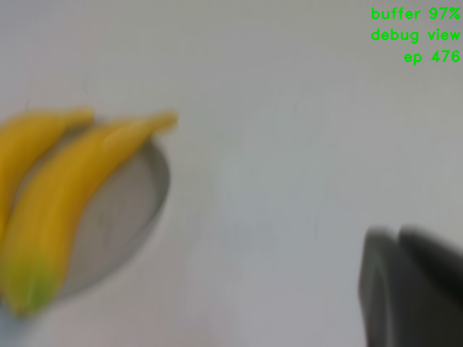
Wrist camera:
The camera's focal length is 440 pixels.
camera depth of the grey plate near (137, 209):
33 cm
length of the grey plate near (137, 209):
14 cm
